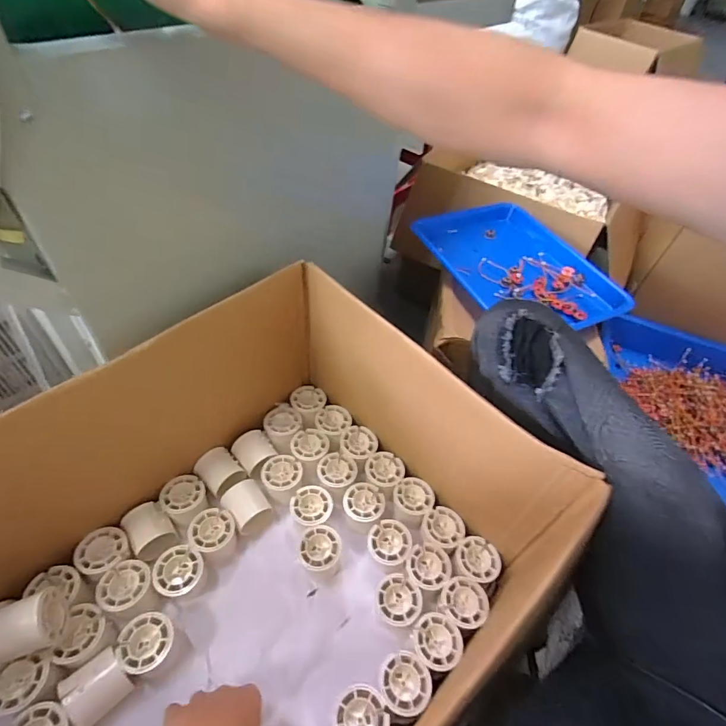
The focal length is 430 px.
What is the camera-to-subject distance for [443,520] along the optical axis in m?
0.578

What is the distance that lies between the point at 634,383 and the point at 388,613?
0.859 metres

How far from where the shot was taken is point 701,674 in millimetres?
325

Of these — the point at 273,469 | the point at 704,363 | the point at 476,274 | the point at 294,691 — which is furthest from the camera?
the point at 704,363

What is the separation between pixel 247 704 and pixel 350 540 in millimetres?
246

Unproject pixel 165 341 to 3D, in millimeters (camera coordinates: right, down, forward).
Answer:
(-207, -22, 448)

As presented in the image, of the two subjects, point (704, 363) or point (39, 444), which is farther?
point (704, 363)

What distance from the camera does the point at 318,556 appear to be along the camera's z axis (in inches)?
21.00

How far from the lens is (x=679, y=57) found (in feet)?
5.805

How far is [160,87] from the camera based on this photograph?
22.69 inches

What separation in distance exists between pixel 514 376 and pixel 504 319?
5.9cm

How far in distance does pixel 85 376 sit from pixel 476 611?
0.496 m

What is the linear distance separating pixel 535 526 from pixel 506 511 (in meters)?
0.033

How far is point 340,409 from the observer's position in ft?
2.216

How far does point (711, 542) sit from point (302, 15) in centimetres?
51.5

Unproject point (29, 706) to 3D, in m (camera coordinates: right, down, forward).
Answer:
(-0.323, 0.332, 0.414)

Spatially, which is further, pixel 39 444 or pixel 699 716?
pixel 39 444

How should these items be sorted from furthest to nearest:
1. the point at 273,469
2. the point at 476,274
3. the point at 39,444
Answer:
the point at 476,274 > the point at 273,469 > the point at 39,444

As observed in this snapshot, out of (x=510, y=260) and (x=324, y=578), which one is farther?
(x=510, y=260)

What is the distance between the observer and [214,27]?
0.996ft

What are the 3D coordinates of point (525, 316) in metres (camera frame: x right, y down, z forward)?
(0.163, -0.046, 0.431)

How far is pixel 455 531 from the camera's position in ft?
1.859

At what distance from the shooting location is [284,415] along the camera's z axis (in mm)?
666
